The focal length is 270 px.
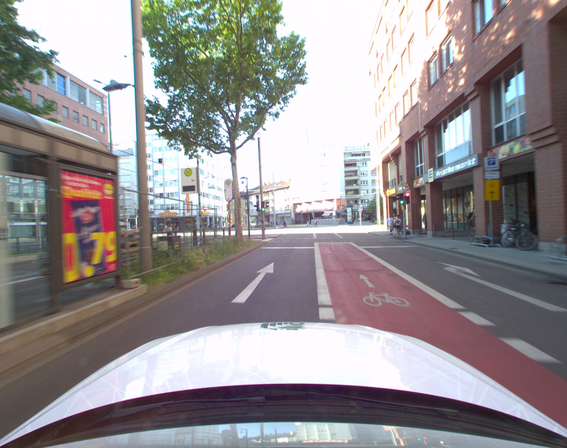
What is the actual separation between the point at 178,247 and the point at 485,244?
12596 millimetres

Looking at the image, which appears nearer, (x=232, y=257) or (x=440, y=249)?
(x=232, y=257)

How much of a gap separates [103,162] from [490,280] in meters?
8.74

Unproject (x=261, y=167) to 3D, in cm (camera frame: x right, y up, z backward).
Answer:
(-186, 459, -2205)

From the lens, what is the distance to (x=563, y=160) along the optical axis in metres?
8.67

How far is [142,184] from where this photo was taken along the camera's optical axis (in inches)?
255

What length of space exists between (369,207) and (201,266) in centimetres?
6561

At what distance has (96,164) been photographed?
4.61 m

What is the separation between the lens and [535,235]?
10.2 meters

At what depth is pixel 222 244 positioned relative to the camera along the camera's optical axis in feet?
39.8

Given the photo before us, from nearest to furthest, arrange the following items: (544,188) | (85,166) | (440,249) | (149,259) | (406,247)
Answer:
(85,166), (149,259), (544,188), (440,249), (406,247)

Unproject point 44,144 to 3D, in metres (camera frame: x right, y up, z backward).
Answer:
(-3.38, 1.11, -3.73)

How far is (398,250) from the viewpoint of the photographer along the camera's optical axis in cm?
1261

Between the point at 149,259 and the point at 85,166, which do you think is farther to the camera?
the point at 149,259

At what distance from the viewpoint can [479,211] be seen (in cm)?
1296

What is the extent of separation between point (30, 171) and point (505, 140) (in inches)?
624

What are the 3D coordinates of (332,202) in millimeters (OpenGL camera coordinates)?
(13994, 6022, -77573)

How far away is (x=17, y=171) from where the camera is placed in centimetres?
482

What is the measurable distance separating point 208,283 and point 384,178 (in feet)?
87.6

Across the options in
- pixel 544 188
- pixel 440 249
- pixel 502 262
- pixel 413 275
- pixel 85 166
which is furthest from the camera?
pixel 440 249

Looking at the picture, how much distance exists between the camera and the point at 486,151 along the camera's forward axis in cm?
1239

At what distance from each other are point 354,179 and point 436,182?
2517 inches

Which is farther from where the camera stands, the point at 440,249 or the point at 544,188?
the point at 440,249
